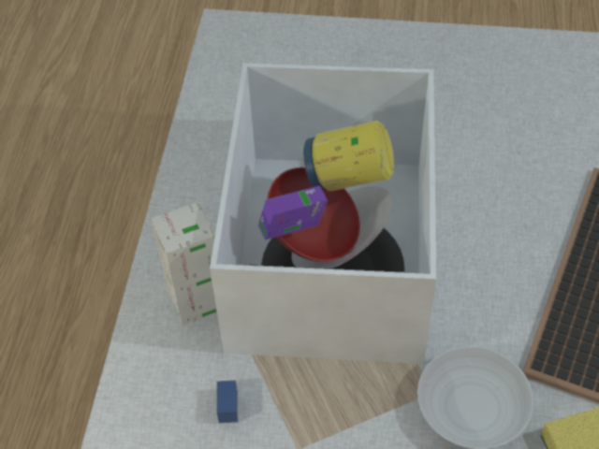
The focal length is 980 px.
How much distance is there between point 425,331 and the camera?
139.1 cm

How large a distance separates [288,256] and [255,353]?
0.182 metres

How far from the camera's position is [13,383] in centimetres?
230.6

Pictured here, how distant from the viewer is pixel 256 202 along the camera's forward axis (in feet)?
5.444

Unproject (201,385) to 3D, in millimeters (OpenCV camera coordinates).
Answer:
(-144, 238, 1449)

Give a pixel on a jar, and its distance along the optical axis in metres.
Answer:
(349, 156), 1.436 metres

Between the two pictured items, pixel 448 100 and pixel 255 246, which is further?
pixel 448 100

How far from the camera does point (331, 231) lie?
153.6 cm

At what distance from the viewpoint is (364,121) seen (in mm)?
1626

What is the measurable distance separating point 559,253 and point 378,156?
1.215 ft

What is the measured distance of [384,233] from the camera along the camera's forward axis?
159.3 centimetres

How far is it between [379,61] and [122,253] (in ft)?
3.218

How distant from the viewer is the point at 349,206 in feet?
5.061

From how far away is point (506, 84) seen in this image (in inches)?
71.80

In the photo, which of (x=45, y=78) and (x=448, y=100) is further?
(x=45, y=78)

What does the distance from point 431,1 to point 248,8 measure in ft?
1.915

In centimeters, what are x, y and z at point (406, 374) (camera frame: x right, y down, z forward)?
(15.8, 22.2, 145.1)

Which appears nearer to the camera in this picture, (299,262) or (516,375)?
(516,375)

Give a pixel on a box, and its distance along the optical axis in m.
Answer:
[292,212], 1.394 m
